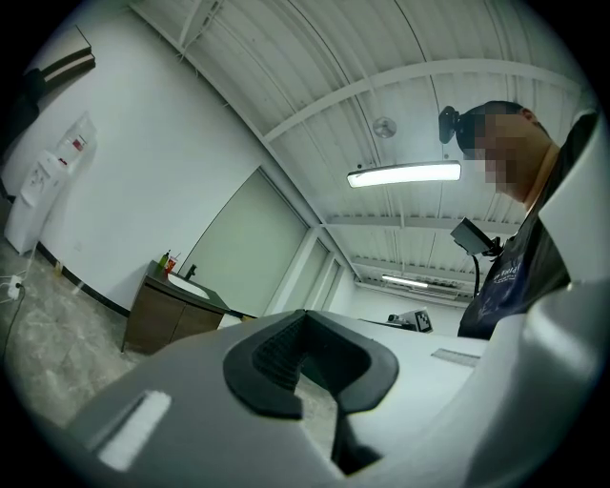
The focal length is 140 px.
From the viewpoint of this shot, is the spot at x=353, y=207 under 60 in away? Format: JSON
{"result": false}

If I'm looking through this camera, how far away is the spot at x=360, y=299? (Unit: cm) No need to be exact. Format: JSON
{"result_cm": 471}

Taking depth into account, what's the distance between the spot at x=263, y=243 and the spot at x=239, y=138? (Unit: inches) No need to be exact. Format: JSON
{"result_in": 61}

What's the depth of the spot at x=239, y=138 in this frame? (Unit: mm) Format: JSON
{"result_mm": 1560}

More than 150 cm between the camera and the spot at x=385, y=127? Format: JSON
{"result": false}

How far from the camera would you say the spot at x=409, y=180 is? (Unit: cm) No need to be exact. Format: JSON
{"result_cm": 119}

